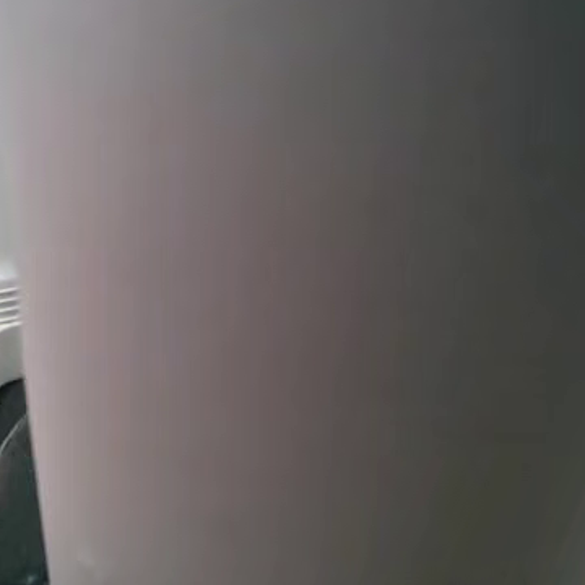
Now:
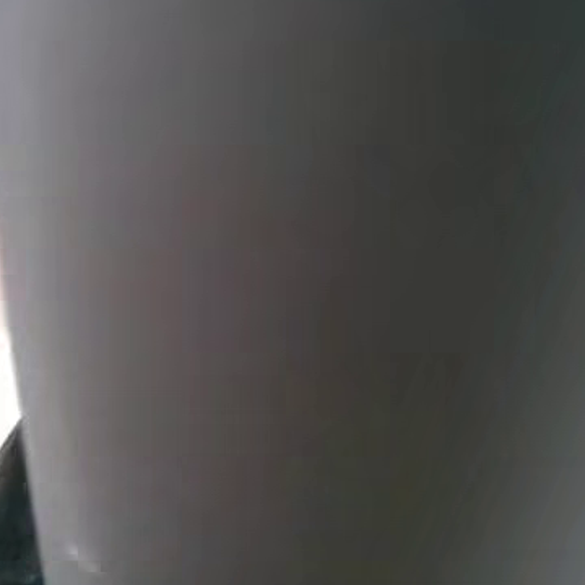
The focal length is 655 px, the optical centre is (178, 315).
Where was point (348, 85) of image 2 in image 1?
out of view
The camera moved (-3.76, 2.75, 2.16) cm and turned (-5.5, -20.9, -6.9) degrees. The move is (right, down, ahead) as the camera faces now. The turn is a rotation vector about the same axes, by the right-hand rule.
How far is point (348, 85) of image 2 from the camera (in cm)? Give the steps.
In image 1: out of view, so can't triangulate
Depth by eye ≈ 4.3 cm
